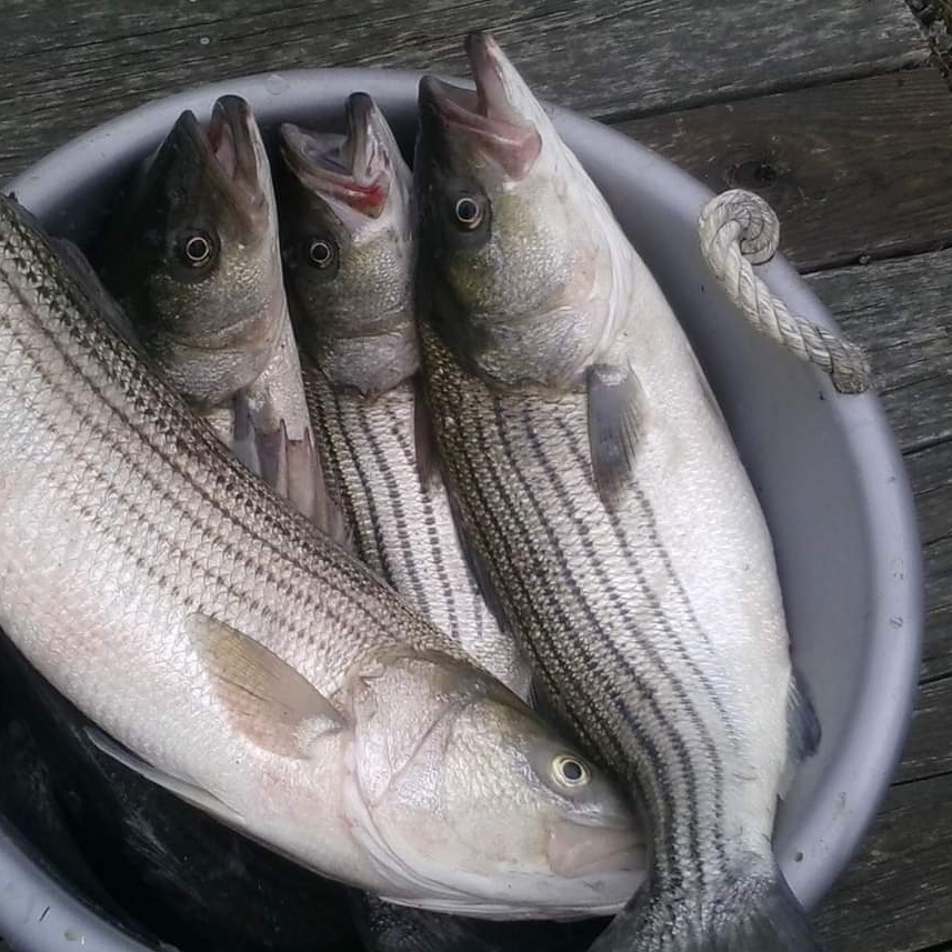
**Question:** Which of these two is further from the camera: the fish near (373, 370), the surface at (419, 879)?
**Answer:** The fish near (373, 370).

**Question:** Say whether the surface at (97, 815) sits closer to the lens than the surface at (570, 88) does.
**Answer:** Yes.

**Question:** Along the viewing direction, how far away is the surface at (494, 387) in centimeters?
**Answer:** 83.8 centimeters.

**Question:** what's the real distance the surface at (419, 879) to the fish near (373, 370)
In centimeters, please.
**Answer:** 26.8 centimeters.

